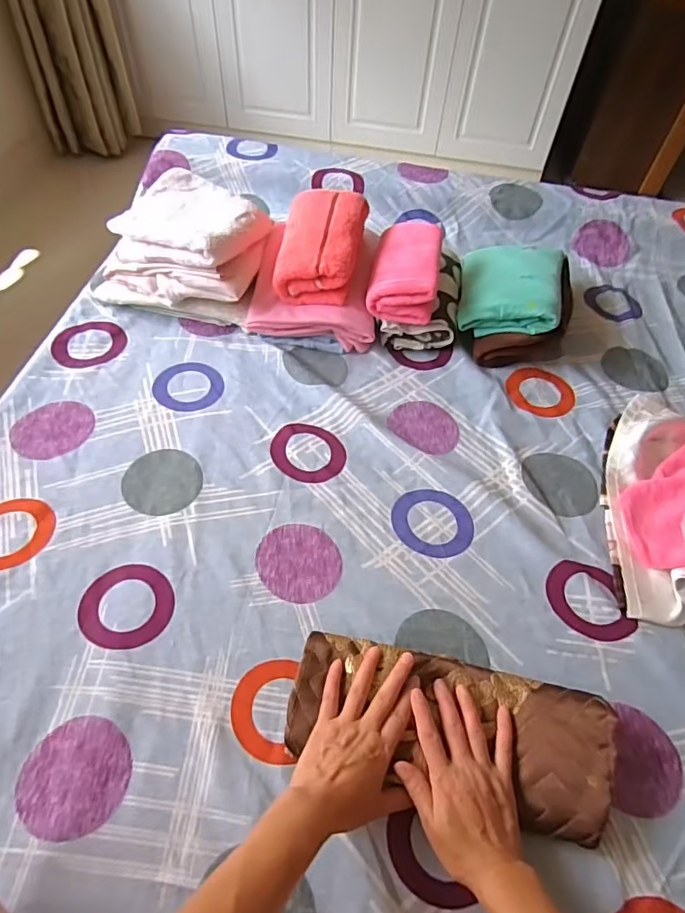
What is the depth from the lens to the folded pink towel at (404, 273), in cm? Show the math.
Edges: (405, 221), (406, 325)
True span parallel to the image plane ~ 15.1 cm
Apparent span = sqrt((406 - 405)**2 + (325 - 221)**2) = 104 px
Focal length ~ 540 px
Depth = focal length * true span / apparent span = 540 * 15.1 / 104 = 78.4 cm
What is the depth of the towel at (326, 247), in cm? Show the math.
Edges: (335, 190), (306, 304)
True span parallel to the image plane ~ 17.2 cm
Apparent span = sqrt((335 - 306)**2 + (304 - 190)**2) = 118 px
Depth = focal length * true span / apparent span = 540 * 17.2 / 118 = 78.7 cm
